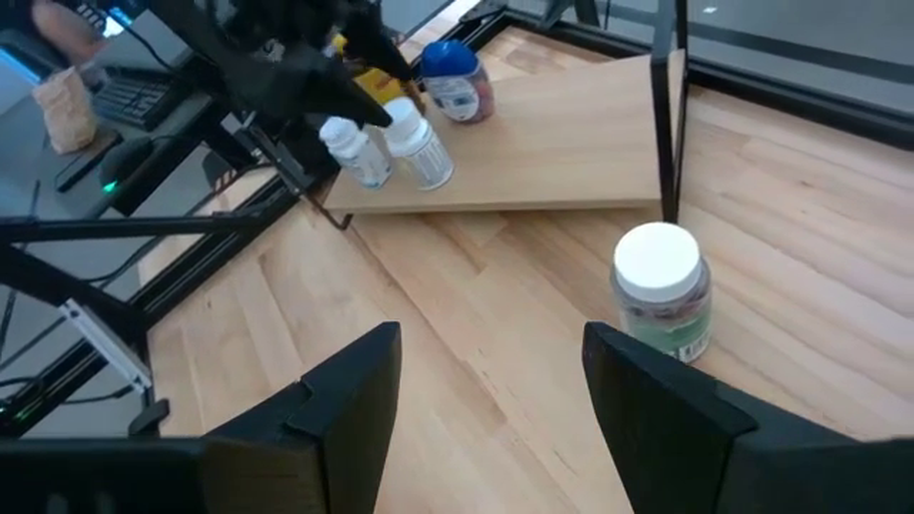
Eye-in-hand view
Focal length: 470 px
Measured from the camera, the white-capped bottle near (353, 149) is 51.8 cm away.
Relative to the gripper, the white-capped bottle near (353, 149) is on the left.
